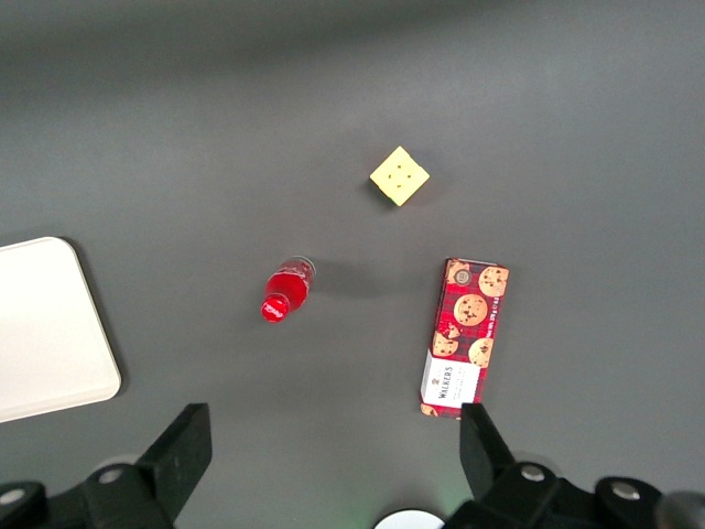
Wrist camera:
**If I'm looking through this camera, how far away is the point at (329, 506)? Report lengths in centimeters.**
71.4 centimeters

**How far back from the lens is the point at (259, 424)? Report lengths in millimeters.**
685 millimeters

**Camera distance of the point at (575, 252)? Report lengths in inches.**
24.7 inches

